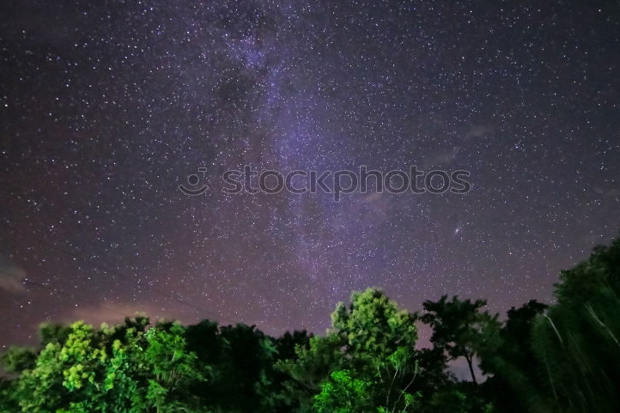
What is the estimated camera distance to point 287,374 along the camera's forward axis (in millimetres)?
28559

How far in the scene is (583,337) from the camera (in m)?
18.6

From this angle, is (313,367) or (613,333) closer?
(613,333)

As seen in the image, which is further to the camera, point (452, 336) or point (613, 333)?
point (452, 336)

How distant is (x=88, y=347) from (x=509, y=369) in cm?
2189

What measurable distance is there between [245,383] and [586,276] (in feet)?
78.6

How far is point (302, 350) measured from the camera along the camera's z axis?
21.9m

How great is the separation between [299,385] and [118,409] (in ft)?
32.8

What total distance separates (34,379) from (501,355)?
81.3ft

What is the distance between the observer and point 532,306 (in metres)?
33.0

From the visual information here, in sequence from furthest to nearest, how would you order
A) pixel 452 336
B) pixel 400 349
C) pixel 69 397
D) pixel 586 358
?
pixel 452 336
pixel 69 397
pixel 586 358
pixel 400 349

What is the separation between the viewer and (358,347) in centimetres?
1890

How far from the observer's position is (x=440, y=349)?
26895 millimetres

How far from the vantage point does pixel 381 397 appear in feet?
48.9

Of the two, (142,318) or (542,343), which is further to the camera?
(142,318)

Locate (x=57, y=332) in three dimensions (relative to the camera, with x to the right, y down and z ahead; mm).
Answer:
(-12769, 6386, 22118)

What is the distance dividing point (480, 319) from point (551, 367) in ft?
25.6

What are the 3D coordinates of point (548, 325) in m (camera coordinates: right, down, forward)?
(11.50, 5.73, 20.03)

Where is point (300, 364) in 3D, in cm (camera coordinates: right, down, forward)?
(-42, 809, 2196)

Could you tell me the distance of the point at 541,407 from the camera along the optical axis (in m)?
18.4

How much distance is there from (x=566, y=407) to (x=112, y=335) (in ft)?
71.5

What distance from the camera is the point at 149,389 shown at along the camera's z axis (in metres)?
19.3

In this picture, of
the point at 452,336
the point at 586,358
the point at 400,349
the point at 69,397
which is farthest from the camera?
the point at 452,336
